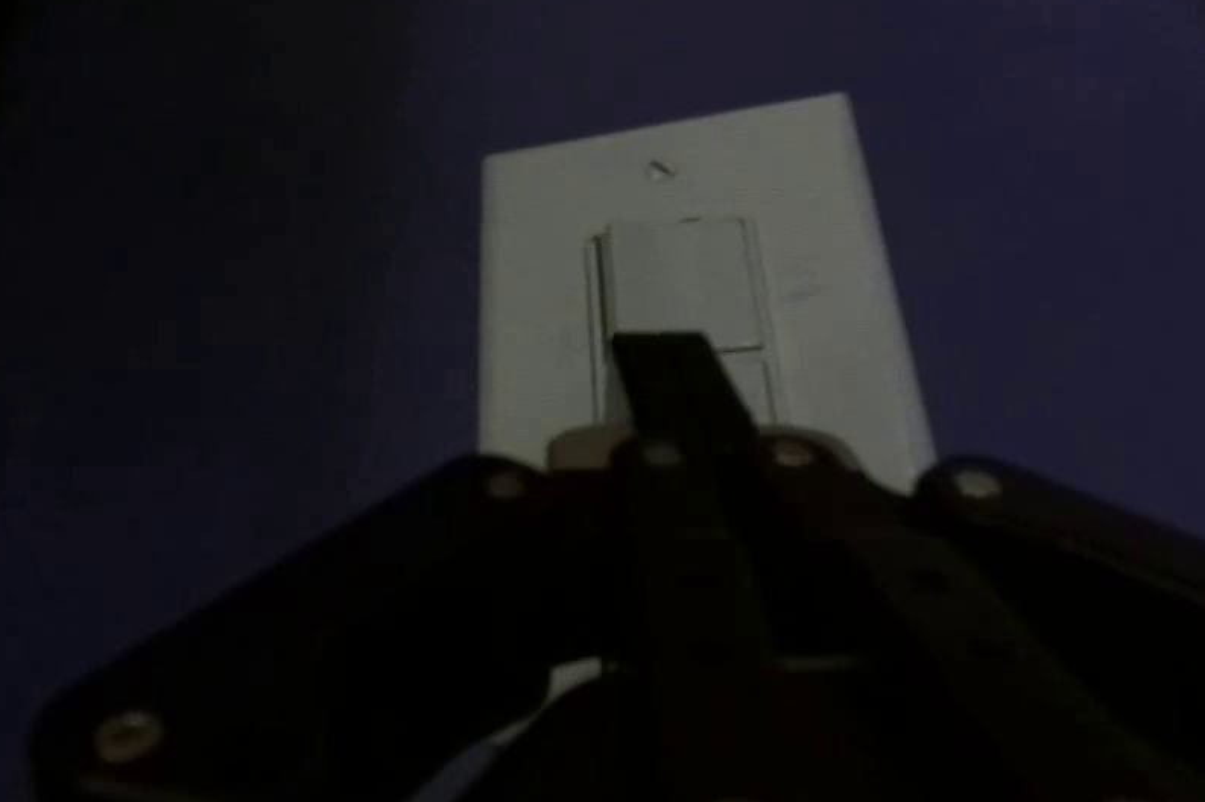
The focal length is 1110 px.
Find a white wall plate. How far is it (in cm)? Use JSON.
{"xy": [690, 225], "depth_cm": 22.4}
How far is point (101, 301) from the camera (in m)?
0.263
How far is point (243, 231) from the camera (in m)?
0.261
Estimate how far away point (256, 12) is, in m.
0.300
